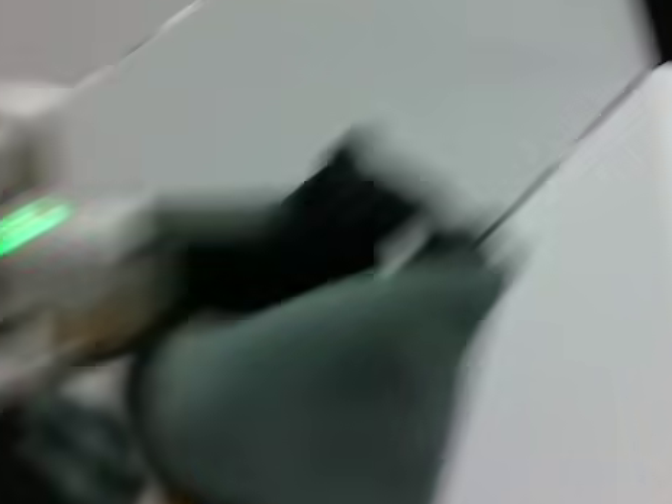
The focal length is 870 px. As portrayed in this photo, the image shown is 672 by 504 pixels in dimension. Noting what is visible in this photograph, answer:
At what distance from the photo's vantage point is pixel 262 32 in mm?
765

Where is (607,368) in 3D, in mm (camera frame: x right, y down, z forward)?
(241, 104, 770)

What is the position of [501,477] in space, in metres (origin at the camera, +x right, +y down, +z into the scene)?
(0.140, 0.190, 0.735)

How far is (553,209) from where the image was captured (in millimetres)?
975

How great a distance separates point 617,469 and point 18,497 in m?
0.444

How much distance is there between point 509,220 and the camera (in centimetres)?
99.4

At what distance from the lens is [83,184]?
2.296ft

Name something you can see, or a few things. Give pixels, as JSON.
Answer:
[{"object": "towel", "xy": [316, 396]}]

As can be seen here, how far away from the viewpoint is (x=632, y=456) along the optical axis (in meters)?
0.690

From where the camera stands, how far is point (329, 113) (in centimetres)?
82.3

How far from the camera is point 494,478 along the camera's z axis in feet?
2.417

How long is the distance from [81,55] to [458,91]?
399 mm

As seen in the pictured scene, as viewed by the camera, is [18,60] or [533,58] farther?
[533,58]

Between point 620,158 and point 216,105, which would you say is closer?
point 216,105

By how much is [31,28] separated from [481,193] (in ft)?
1.647

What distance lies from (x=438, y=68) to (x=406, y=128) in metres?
0.071

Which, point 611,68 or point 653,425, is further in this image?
point 611,68

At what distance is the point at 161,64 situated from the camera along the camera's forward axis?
0.717m
